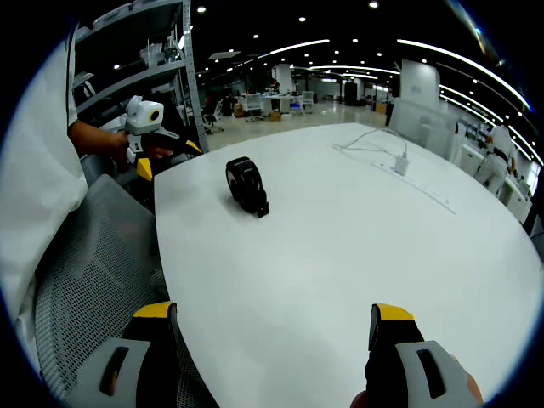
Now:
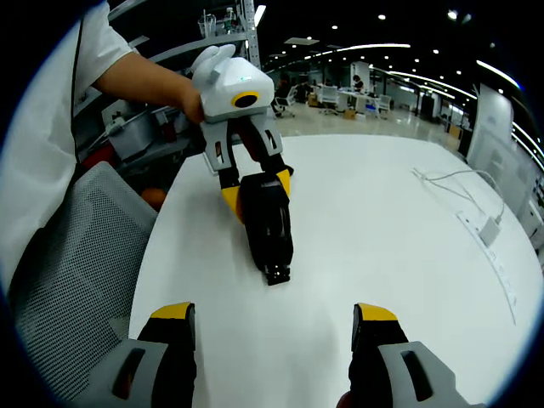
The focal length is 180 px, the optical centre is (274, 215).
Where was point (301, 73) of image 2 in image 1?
[224, 86]
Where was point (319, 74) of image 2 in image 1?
[241, 84]
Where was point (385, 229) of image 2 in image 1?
[318, 177]
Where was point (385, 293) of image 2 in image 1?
[330, 204]
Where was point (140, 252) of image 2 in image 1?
[149, 245]
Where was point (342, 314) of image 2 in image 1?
[309, 217]
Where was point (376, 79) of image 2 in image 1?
[297, 77]
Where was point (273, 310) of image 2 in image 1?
[269, 227]
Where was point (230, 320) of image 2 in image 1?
[247, 241]
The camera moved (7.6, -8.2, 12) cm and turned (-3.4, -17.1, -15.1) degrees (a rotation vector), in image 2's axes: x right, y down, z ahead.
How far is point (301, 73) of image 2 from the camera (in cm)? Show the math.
In image 1: (224, 86)
Lens distortion: too large to triangulate
Depth ≈ 399.3 cm
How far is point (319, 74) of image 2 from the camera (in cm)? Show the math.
In image 1: (241, 84)
Lens distortion: too large to triangulate
Depth ≈ 395.4 cm
